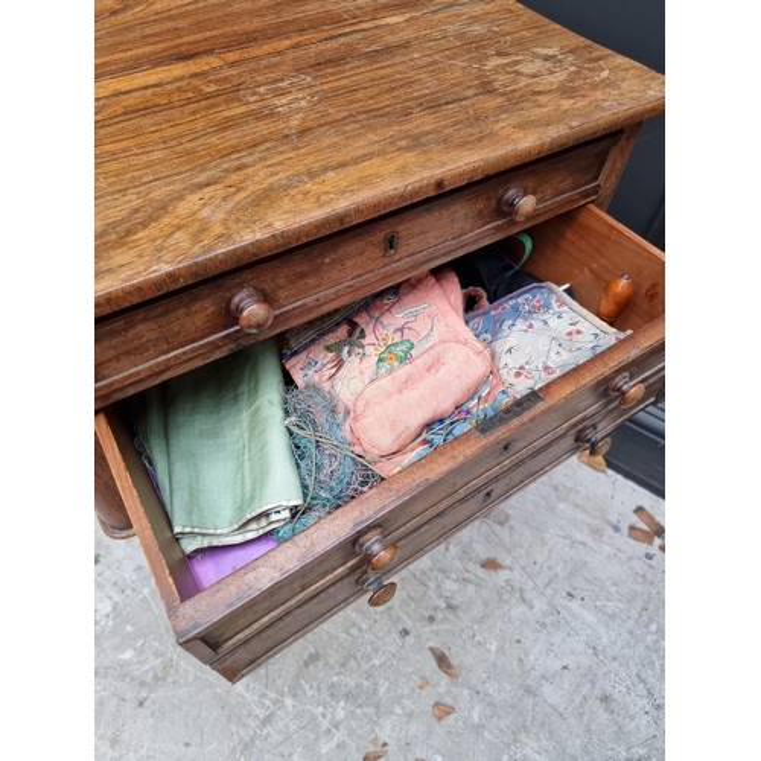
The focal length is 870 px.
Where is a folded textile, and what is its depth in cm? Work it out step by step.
Pixel: (401, 369)
Endpoints: (346, 408), (464, 324)
Size in the image = √((464 - 346)² + (408 - 324)²) = 145 px
Actual size ≈ 14.0 cm
Distance from the camera = focal length × actual size / size in the image = 870 × 14.0 / 145 = 84.0 cm
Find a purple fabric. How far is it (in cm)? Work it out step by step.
Pixel: (227, 559)
Endpoints: (194, 573), (274, 539)
Size in the image = √((274 - 194)² + (573 - 539)²) = 87 px
Actual size ≈ 7.5 cm
Distance from the camera = focal length × actual size / size in the image = 870 × 7.5 / 87 = 75.0 cm
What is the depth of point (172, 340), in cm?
68.3
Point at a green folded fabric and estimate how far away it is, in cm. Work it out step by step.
Pixel: (222, 449)
Endpoints: (221, 544), (226, 356)
Size in the image = √((226 - 221)² + (544 - 356)²) = 188 px
Actual size ≈ 17.1 cm
Distance from the camera = focal length × actual size / size in the image = 870 × 17.1 / 188 = 79.1 cm
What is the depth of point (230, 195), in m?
0.662
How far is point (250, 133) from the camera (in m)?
0.703
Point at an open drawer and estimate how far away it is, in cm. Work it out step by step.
Pixel: (425, 484)
Endpoints: (174, 630), (662, 302)
Size in the image = √((662 - 174)² + (630 - 302)²) = 588 px
Actual size ≈ 49.2 cm
Distance from the camera = focal length × actual size / size in the image = 870 × 49.2 / 588 = 72.8 cm
